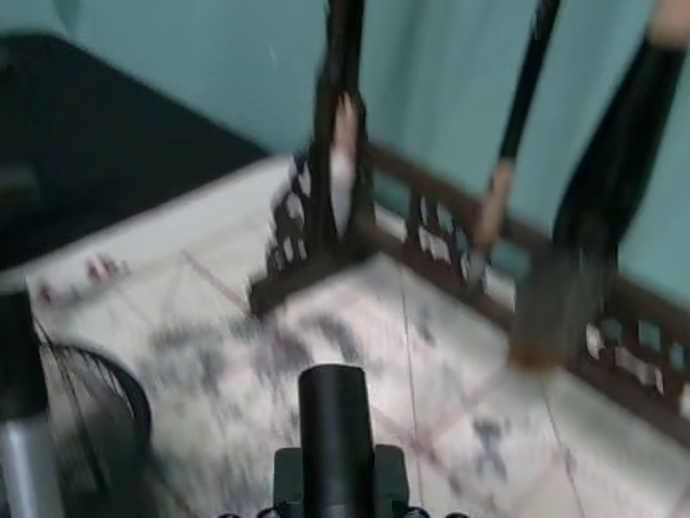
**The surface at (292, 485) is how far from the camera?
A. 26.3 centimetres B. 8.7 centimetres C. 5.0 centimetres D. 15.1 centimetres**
D

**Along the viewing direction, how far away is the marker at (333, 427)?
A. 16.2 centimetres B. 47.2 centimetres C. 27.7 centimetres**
A

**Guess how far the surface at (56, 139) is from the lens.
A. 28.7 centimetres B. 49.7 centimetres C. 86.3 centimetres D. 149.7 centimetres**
B

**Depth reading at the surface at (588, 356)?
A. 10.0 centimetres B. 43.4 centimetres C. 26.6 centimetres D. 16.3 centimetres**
C

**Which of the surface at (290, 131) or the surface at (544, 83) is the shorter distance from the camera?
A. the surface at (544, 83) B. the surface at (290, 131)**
A

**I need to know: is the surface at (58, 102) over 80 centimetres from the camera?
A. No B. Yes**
A

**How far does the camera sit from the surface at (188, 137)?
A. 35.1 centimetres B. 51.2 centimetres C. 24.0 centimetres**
B

